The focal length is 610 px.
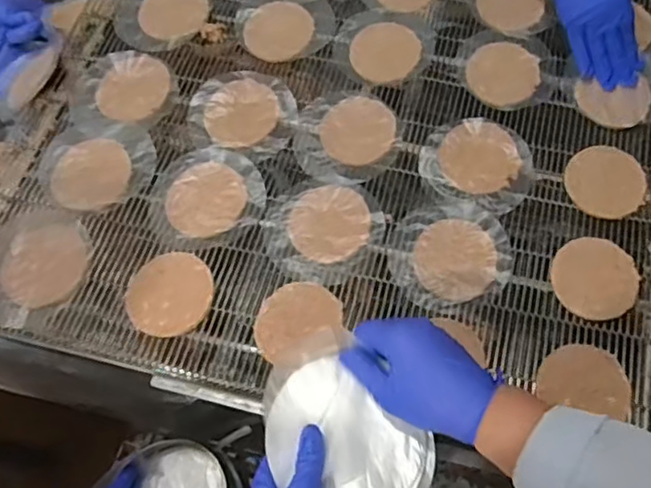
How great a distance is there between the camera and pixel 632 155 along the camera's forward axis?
64.3 centimetres

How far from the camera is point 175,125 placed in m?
0.715

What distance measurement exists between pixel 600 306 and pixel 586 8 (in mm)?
337

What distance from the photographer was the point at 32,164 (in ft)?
2.372

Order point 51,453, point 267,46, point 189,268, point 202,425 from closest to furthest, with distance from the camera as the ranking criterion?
point 189,268, point 267,46, point 202,425, point 51,453

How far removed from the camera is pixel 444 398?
438 millimetres

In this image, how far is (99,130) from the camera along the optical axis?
71.7 centimetres

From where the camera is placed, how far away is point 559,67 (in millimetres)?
696

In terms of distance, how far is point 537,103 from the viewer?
68.2 centimetres

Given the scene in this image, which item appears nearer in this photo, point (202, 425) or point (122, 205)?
point (122, 205)

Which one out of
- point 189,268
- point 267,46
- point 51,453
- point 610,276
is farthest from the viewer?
point 51,453

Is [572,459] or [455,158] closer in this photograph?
[572,459]

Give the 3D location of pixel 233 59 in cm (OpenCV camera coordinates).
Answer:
(-10.8, -22.2, 74.3)

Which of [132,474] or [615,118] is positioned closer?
[615,118]

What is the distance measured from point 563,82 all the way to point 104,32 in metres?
0.569

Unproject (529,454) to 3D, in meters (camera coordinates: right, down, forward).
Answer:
(0.137, 0.141, 0.401)

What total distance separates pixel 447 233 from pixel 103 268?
35.8 centimetres

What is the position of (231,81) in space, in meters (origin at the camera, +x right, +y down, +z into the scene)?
(-0.108, -0.192, 0.731)

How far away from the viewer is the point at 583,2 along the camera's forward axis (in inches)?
25.49

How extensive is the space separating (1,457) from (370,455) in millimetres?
1435

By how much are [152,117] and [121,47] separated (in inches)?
4.70

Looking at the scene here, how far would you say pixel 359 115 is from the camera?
27.36 inches

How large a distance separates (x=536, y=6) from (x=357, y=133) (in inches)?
11.39
